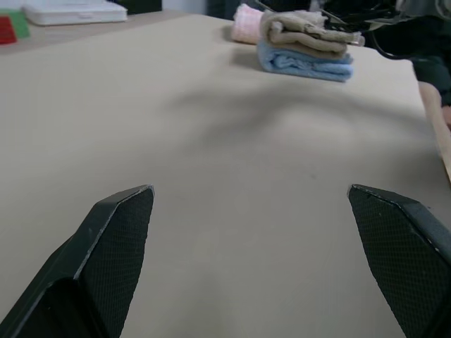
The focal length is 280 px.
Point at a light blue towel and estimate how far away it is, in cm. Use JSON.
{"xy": [276, 60], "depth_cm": 45.3}
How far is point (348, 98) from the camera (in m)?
0.402
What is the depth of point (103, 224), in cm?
6.7
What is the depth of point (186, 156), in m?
0.238
